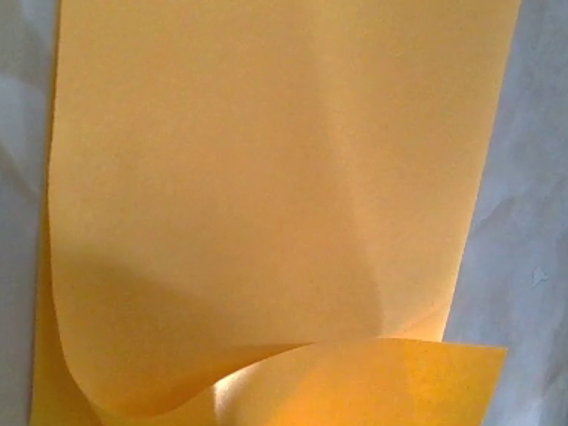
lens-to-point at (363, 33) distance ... 9.5 centimetres
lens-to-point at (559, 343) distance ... 22.7 centimetres
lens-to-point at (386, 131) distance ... 10.6 centimetres
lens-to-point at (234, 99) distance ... 7.7 centimetres
